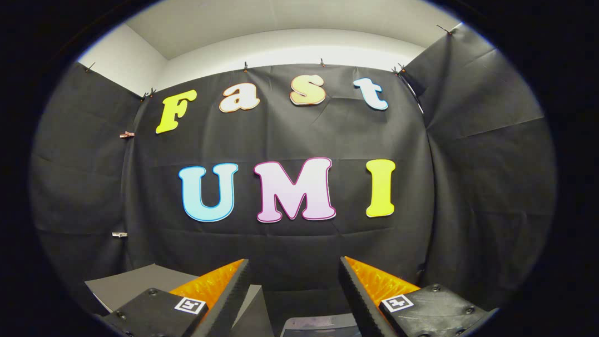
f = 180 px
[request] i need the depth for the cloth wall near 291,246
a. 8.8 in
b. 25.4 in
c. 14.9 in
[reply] b. 25.4 in
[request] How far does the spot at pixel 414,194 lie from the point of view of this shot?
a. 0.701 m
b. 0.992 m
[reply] a. 0.701 m
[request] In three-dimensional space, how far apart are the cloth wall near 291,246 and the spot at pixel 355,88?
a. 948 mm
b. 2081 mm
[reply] a. 948 mm
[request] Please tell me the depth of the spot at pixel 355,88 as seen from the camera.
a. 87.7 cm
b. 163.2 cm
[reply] a. 87.7 cm
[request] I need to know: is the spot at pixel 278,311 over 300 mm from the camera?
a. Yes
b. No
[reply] a. Yes
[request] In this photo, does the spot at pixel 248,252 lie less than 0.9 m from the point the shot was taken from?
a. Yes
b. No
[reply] a. Yes
